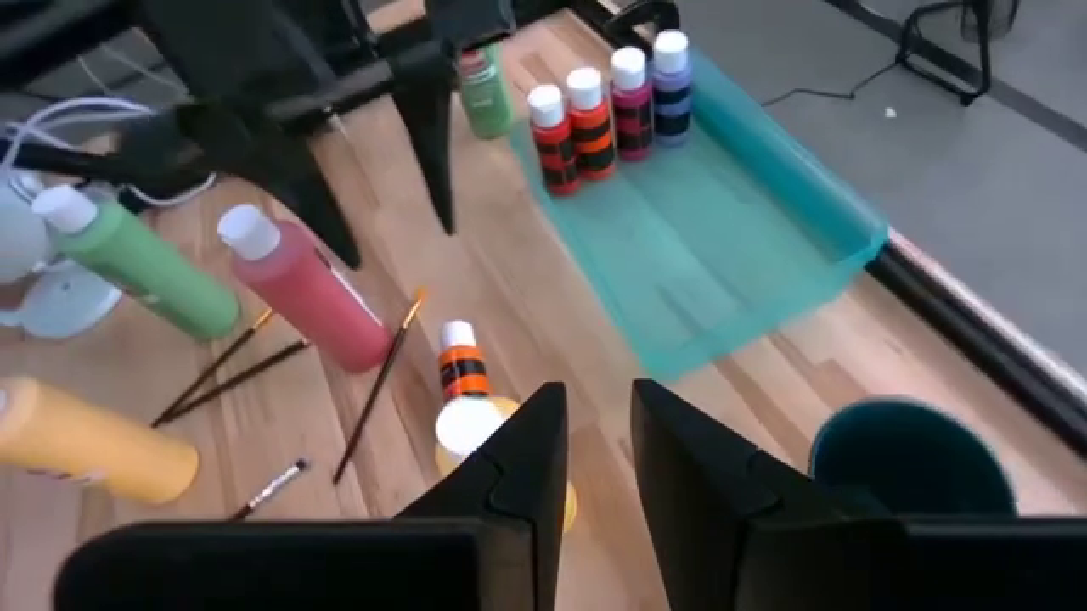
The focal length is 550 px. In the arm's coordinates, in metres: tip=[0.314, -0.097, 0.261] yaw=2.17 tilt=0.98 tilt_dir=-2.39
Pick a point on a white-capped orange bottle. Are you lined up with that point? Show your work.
White-capped orange bottle: pixel (70, 440)
Spot straight below the gripper: (674, 588)
Error right in the picture ≈ -0.348 m
Error up in the picture ≈ 0.073 m
Picture right, in the arm's axes = (cos(yaw), sin(yaw)) = (cos(2.17), sin(2.17)) = (-0.564, 0.826)
Picture up, in the arm's axes = (-sin(yaw), cos(yaw)) = (-0.826, -0.564)
Move = error right * picture right + error up * picture up = -0.348 * (-0.564, 0.826) + 0.073 * (-0.826, -0.564) = (0.136, -0.329) m
Target = tip + move = (0.314, -0.097) + (0.136, -0.329) = (0.450, -0.426) m
Distance to move = sqrt(0.136^2 + (-0.329)^2) = 0.356 m
Lined up (within 0.02 m)? 0.356 >= 0.02, so no
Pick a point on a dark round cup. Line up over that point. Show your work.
Dark round cup: pixel (895, 452)
Spot straight below the gripper: (674, 588)
Error right in the picture ≈ 0.125 m
Error up in the picture ≈ 0.054 m
Picture right, in the arm's axes = (cos(yaw), sin(yaw)) = (cos(2.17), sin(2.17)) = (-0.564, 0.826)
Picture up, in the arm's axes = (-sin(yaw), cos(yaw)) = (-0.826, -0.564)
Move = error right * picture right + error up * picture up = 0.125 * (-0.564, 0.826) + 0.054 * (-0.826, -0.564) = (-0.115, 0.073) m
Target = tip + move = (0.314, -0.097) + (-0.115, 0.073) = (0.199, -0.024) m
Distance to move = sqrt((-0.115)^2 + 0.073^2) = 0.136 m
Lined up to begin with (within 0.02 m)? 0.136 >= 0.02, so no
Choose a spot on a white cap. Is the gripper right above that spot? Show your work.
White cap: pixel (247, 228)
Spot straight below the gripper: (674, 588)
Error right in the picture ≈ -0.222 m
Error up in the picture ≈ 0.176 m
Picture right, in the arm's axes = (cos(yaw), sin(yaw)) = (cos(2.17), sin(2.17)) = (-0.564, 0.826)
Picture up, in the arm's axes = (-sin(yaw), cos(yaw)) = (-0.826, -0.564)
Move = error right * picture right + error up * picture up = -0.222 * (-0.564, 0.826) + 0.176 * (-0.826, -0.564) = (-0.020, -0.283) m
Target = tip + move = (0.314, -0.097) + (-0.020, -0.283) = (0.294, -0.380) m
Distance to move = sqrt((-0.020)^2 + (-0.283)^2) = 0.284 m
Lined up (within 0.02 m)? 0.284 >= 0.02, so no
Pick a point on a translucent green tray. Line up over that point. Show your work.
Translucent green tray: pixel (722, 236)
Spot straight below the gripper: (674, 588)
Error right in the picture ≈ 0.070 m
Error up in the picture ≈ 0.259 m
Picture right, in the arm's axes = (cos(yaw), sin(yaw)) = (cos(2.17), sin(2.17)) = (-0.564, 0.826)
Picture up, in the arm's axes = (-sin(yaw), cos(yaw)) = (-0.826, -0.564)
Move = error right * picture right + error up * picture up = 0.070 * (-0.564, 0.826) + 0.259 * (-0.826, -0.564) = (-0.253, -0.088) m
Target = tip + move = (0.314, -0.097) + (-0.253, -0.088) = (0.061, -0.185) m
Distance to move = sqrt((-0.253)^2 + (-0.088)^2) = 0.268 m
Lined up to begin with (within 0.02 m)? 0.268 >= 0.02, so no
